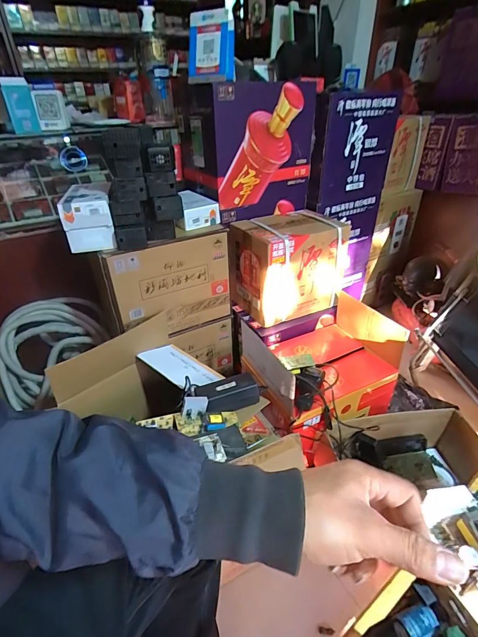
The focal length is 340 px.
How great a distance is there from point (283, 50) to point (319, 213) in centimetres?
55.9

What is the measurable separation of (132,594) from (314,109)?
1.264m

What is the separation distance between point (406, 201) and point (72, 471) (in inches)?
65.90

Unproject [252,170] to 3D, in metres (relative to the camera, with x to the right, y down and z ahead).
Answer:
(0.042, -0.459, 1.074)

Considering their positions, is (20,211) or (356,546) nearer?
(356,546)

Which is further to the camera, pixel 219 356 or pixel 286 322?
pixel 219 356

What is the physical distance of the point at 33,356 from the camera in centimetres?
126.4

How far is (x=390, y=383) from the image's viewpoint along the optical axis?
1.007m

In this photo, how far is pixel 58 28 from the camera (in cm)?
159.3

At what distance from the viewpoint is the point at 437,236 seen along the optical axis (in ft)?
5.272

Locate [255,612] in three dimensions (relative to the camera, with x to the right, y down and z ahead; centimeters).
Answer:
(3.7, 66.4, 74.7)

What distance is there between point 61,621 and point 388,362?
930 mm

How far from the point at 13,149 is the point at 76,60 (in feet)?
2.893

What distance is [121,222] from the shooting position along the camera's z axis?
90.1cm

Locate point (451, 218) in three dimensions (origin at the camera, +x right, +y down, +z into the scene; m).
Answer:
(0.938, -0.440, 1.521)

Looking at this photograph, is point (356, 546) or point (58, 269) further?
point (58, 269)

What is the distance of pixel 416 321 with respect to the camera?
1.449 meters

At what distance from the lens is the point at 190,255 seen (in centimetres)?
102.2

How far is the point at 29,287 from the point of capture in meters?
1.165

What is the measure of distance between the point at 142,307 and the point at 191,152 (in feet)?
1.771

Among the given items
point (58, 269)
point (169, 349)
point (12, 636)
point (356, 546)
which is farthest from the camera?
point (58, 269)

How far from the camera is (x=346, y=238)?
42.96 inches

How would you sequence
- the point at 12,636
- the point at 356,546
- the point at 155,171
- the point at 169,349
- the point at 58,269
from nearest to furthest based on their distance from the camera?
1. the point at 356,546
2. the point at 12,636
3. the point at 155,171
4. the point at 169,349
5. the point at 58,269
